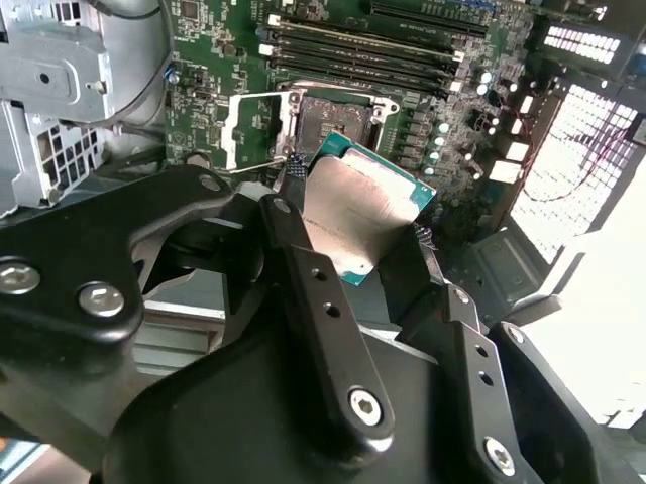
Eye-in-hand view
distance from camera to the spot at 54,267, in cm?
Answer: 6.4cm
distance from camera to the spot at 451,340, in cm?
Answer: 9.7cm
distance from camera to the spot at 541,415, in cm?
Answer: 9.3cm
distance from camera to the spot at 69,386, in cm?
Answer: 5.8cm
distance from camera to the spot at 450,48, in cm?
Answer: 30.8cm
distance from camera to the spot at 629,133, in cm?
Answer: 21.8cm
